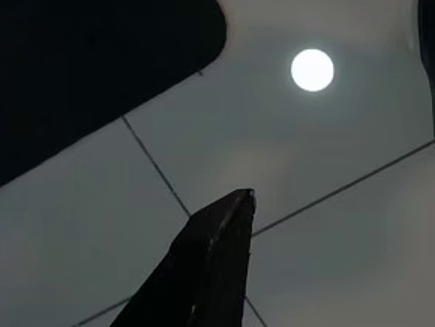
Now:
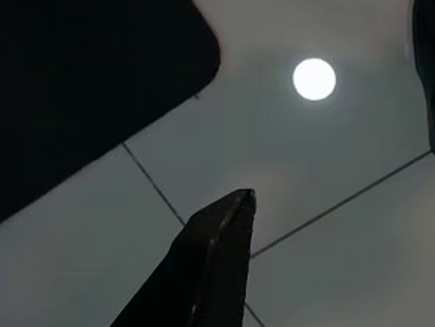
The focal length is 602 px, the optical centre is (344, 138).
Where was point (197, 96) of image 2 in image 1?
[201, 73]
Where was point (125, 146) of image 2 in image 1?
[124, 119]
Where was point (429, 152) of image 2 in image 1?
[433, 142]
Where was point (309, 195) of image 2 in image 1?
[308, 180]
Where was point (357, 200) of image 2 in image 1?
[357, 187]
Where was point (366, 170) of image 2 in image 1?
[367, 157]
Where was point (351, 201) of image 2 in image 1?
[350, 188]
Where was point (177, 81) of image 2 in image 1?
[181, 57]
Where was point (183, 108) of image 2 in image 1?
[186, 85]
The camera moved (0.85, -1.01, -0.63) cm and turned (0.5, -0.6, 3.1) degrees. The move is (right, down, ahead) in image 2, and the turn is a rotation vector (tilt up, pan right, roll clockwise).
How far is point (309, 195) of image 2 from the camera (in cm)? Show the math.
Same point in image 1: (308, 180)
Lens distortion: small
With the camera's turn undone = (308, 180) rotated by (-0.5, 0.6, -3.1) degrees = (317, 187)
Disparity in x = 317 - 309 = 8 px, too small to triangulate
Depth ~ 65.0 cm
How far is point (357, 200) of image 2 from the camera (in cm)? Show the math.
Same point in image 1: (357, 187)
Lens distortion: small
With the camera's turn undone = (357, 187) rotated by (-0.5, 0.6, -3.1) degrees = (366, 191)
Disparity in x = 366 - 357 = 9 px, too small to triangulate
Depth ~ 65.1 cm
